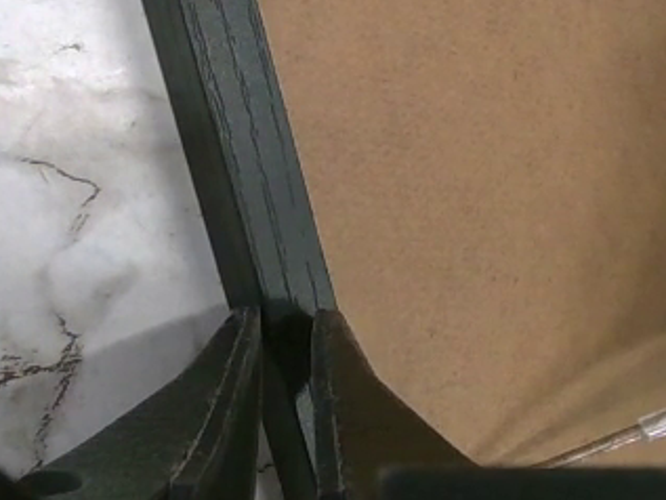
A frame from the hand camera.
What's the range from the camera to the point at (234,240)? Maybe 147 mm.
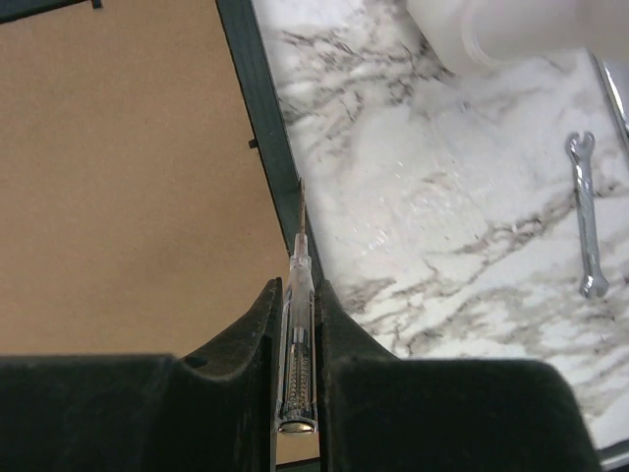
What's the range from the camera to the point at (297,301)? Maybe 125 mm.
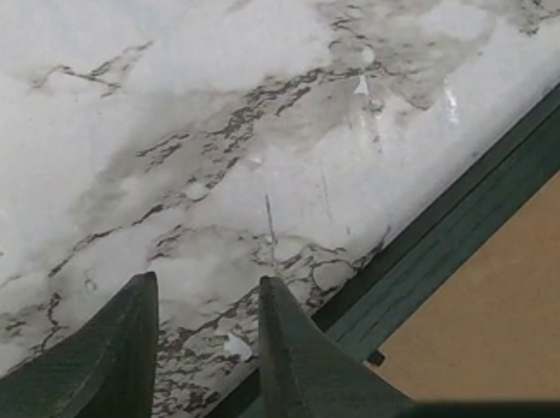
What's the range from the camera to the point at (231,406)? Maybe 190 mm.
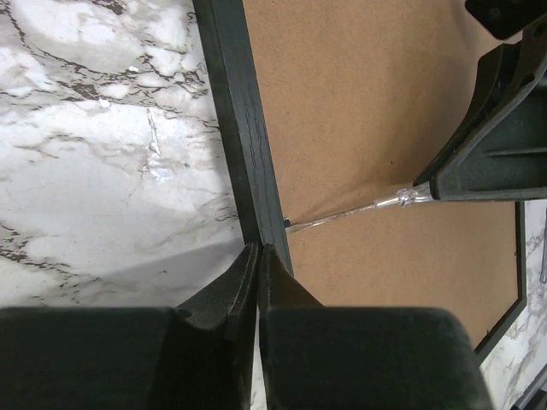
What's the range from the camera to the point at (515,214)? Maybe 363 mm.
